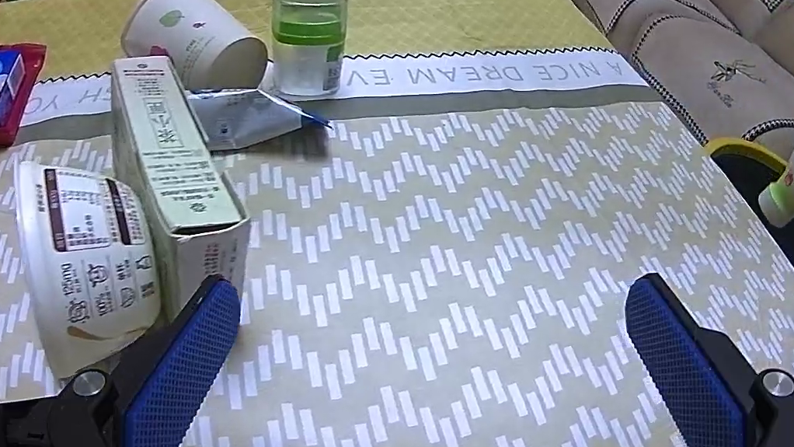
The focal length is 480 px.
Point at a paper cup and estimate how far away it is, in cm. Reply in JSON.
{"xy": [191, 36], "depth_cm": 26.2}
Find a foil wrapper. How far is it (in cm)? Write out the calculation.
Location: (253, 118)
Edges: (256, 88), (259, 142)
Size in the image = √((259 − 256)² + (142 − 88)²) = 54 px
True size ≈ 3.1 cm
Distance from the camera = focal length × true size ÷ size in the image = 480 × 3.1 ÷ 54 = 27.6 cm
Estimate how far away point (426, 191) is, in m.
0.274
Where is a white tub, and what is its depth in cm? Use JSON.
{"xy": [82, 254], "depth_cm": 12.9}
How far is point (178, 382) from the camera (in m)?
0.076
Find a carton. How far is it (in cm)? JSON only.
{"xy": [175, 161], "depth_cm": 16.4}
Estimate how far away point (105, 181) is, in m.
0.157
